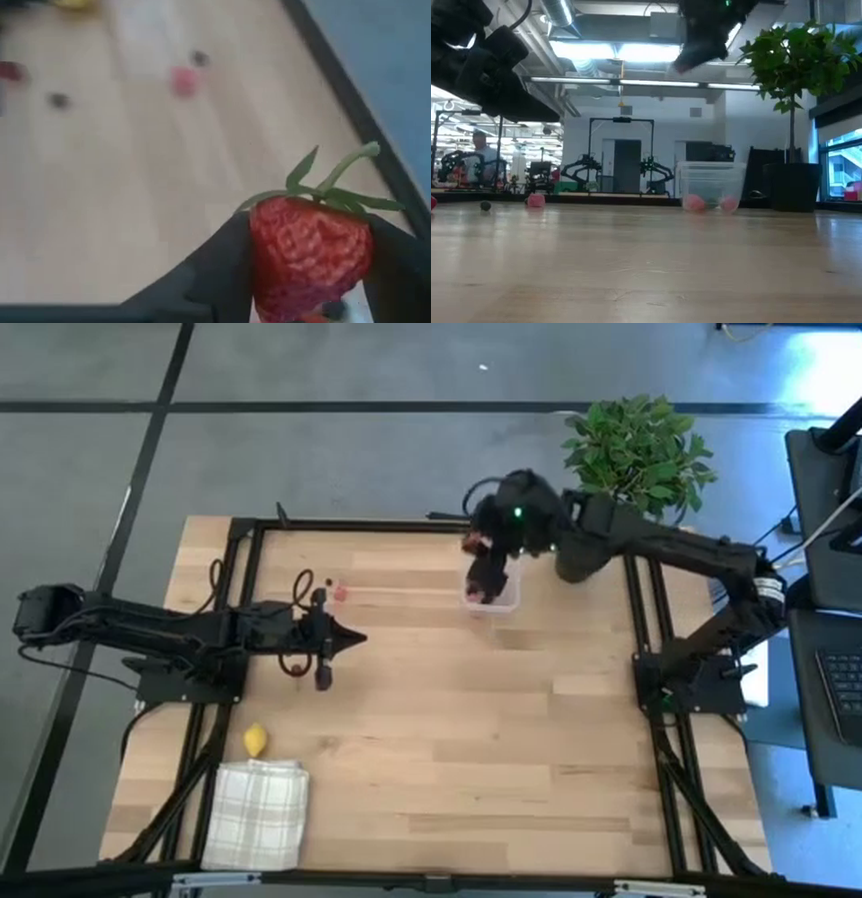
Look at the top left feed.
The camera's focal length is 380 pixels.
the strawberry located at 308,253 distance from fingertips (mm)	22
